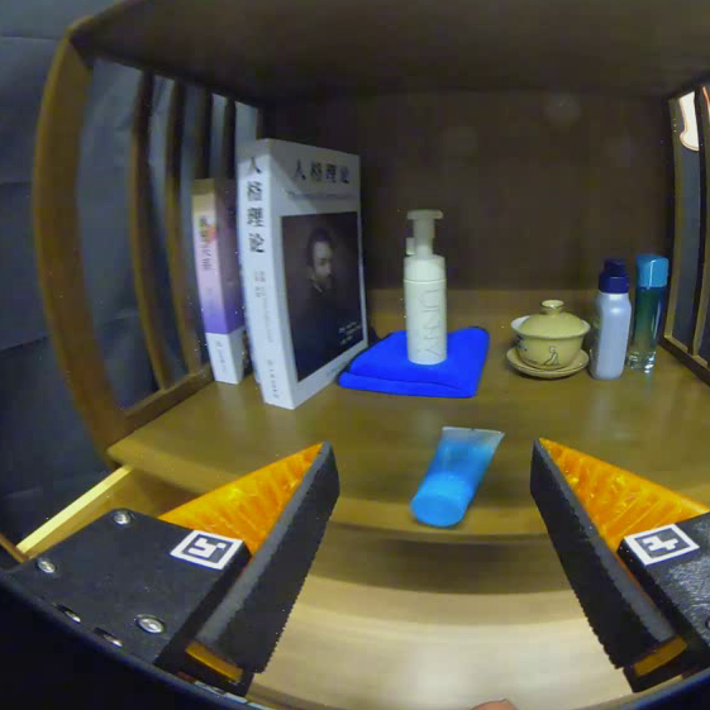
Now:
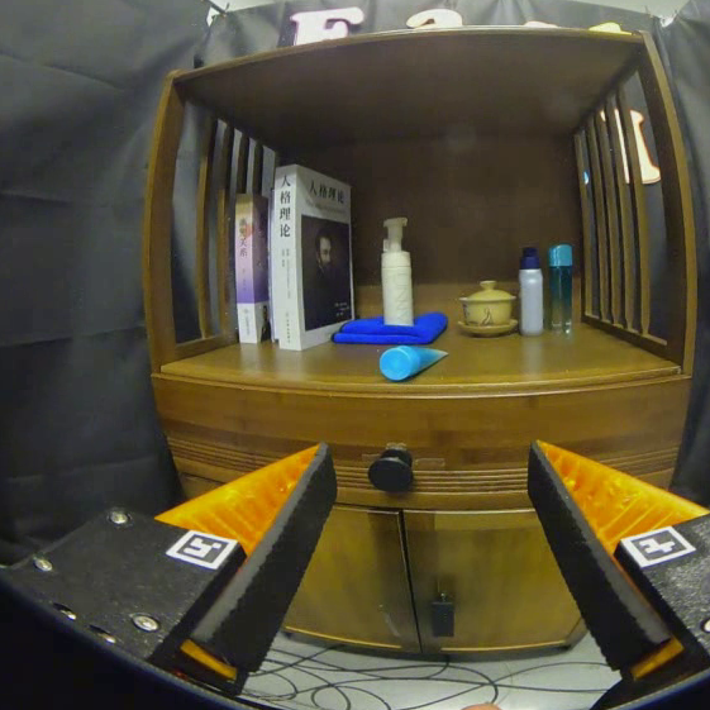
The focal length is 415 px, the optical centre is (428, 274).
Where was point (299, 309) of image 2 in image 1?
[285, 353]
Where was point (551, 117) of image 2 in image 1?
[654, 70]
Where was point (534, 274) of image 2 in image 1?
[620, 300]
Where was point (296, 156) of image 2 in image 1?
[281, 118]
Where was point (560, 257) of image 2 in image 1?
[653, 275]
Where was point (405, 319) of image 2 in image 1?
[436, 352]
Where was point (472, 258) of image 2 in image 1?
[527, 257]
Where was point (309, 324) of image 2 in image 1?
[302, 370]
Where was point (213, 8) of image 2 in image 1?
out of view
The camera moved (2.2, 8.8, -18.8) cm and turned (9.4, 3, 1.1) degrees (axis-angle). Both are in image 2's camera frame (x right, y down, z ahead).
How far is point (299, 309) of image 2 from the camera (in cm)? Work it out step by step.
Match in image 1: (285, 353)
Lens distortion: too large to triangulate
Estimated depth ≈ 50.5 cm
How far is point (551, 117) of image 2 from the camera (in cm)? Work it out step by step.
Match in image 1: (654, 70)
Lens distortion: too large to triangulate
Estimated depth ≈ 57.6 cm
